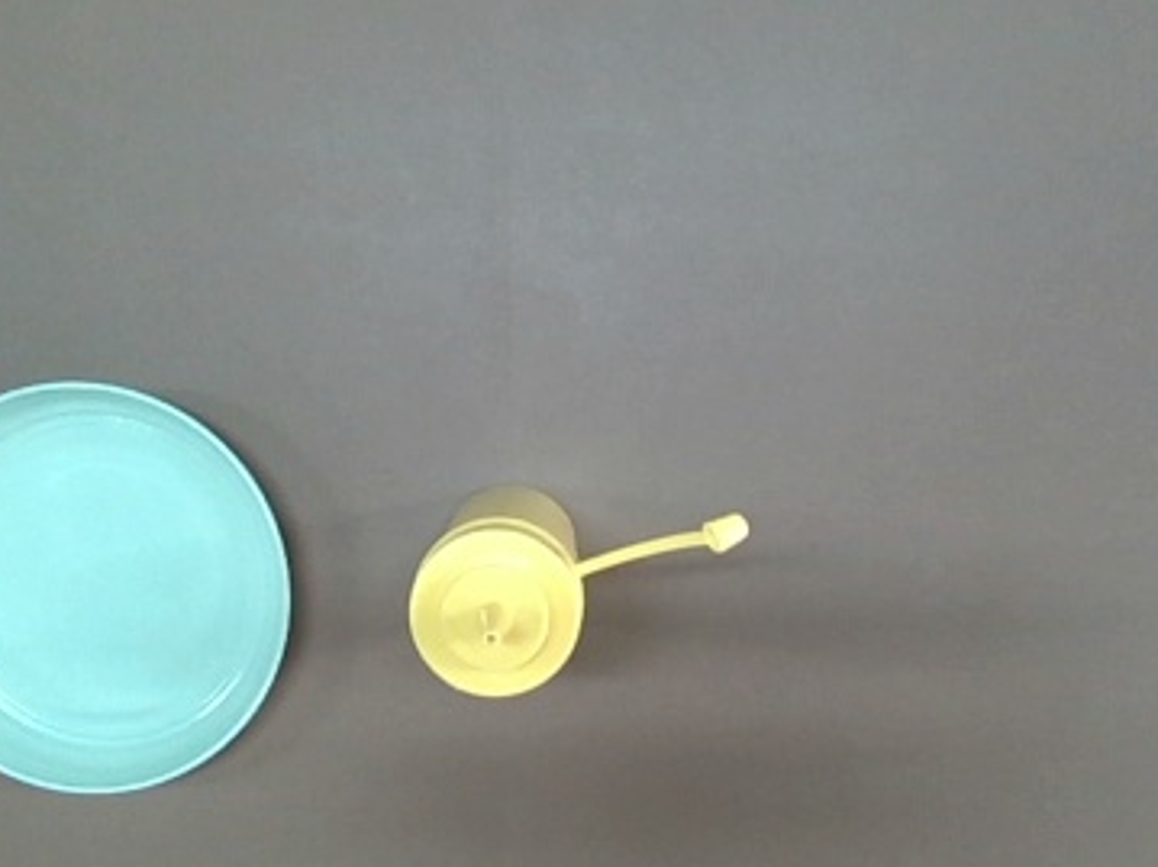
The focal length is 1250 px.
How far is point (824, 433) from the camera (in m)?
0.599
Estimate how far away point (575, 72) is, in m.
0.582
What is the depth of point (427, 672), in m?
0.617
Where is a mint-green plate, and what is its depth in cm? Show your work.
Location: (82, 555)
Opposite edges: (83, 385), (83, 791)
Apparent size = 791 - 385 = 406 px
Actual size: about 19.7 cm
Depth = focal length * actual size / apparent size = 1250 * 19.7 / 406 = 60.7 cm
